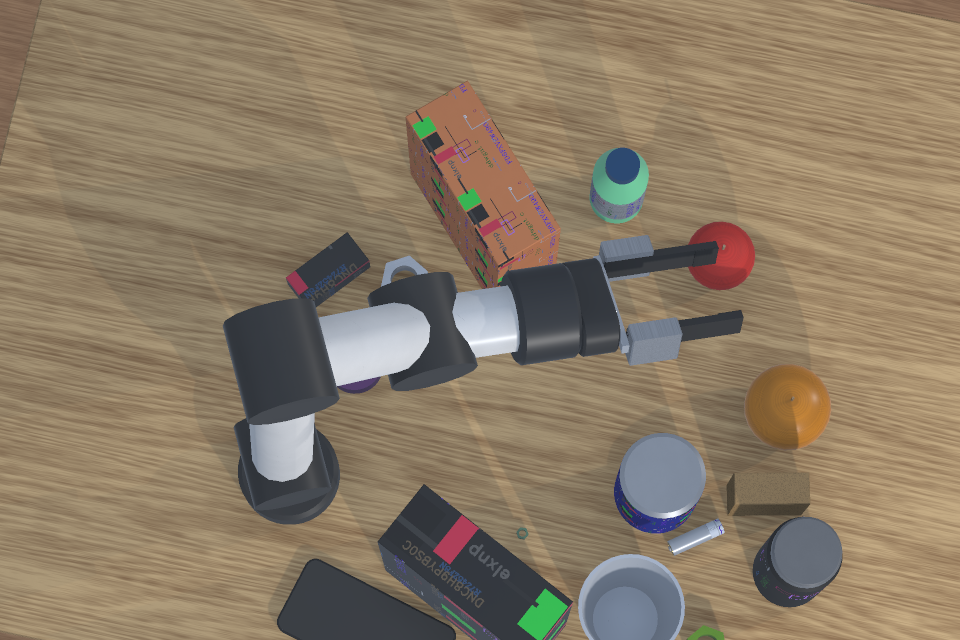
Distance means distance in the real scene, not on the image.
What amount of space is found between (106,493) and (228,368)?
0.512ft

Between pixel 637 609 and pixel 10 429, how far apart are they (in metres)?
0.58

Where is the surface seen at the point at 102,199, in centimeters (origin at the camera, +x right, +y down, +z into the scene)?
(-34.5, -11.0, 255.4)

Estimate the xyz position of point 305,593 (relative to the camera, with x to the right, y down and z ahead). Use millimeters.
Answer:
(-154, 242, 2473)

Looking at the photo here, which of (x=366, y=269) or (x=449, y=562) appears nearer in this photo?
(x=449, y=562)

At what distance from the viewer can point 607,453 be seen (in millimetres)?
2507

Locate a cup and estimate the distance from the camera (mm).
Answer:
[631, 600], 2476 mm

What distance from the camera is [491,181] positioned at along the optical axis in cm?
235.7

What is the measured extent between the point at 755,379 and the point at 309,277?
1.340 feet

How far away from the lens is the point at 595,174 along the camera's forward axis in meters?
2.47

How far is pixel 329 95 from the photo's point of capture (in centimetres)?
257.5

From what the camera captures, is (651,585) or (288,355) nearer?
(288,355)

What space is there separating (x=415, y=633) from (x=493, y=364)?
0.829 ft

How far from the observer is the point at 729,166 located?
8.403 feet

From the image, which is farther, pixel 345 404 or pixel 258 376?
pixel 345 404

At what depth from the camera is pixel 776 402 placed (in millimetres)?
2447

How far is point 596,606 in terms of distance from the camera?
247.5 centimetres

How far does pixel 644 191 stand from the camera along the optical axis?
248.4cm

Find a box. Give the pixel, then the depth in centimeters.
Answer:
(329, 270), 251.0 centimeters
